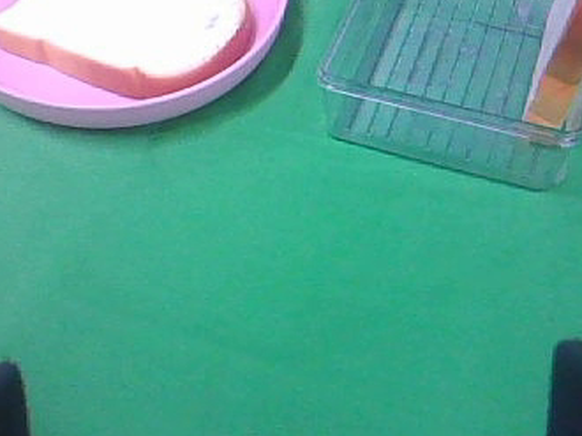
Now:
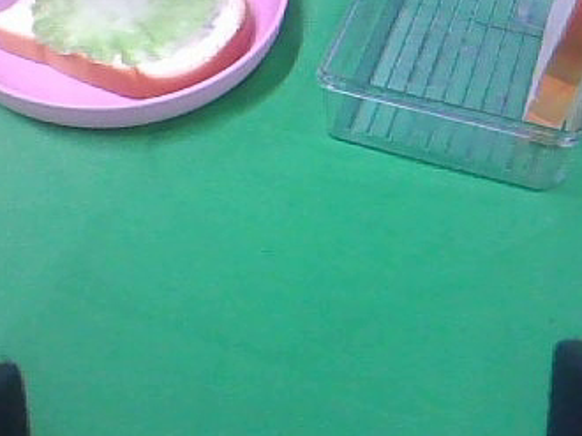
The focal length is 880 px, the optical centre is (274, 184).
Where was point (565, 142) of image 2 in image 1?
[565, 142]
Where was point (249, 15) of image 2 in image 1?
[249, 15]
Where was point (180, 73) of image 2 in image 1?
[181, 73]
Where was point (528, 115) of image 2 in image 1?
[527, 115]
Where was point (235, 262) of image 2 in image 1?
[235, 262]
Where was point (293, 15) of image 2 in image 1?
[293, 15]
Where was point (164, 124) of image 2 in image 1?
[164, 124]
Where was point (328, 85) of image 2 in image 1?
[328, 85]
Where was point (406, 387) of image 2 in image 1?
[406, 387]
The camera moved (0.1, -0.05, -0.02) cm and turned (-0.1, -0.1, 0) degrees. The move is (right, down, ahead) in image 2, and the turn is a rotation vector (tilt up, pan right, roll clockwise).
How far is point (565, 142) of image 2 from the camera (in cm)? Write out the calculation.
Match in image 1: (565, 142)
Lens distortion: small
Corrected for the turn = (565, 142) rotated by (0.1, 0.1, 0) degrees = (567, 140)
Shift in x = 567 - 565 = 2 px, too small to triangulate
Depth ≈ 42.0 cm
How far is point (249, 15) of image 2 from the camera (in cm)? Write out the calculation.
Match in image 1: (249, 15)
Lens distortion: small
Corrected for the turn = (249, 15) rotated by (0.1, 0.1, 0) degrees = (251, 13)
Shift in x = 251 - 249 = 2 px, too small to triangulate
Depth ≈ 51.1 cm
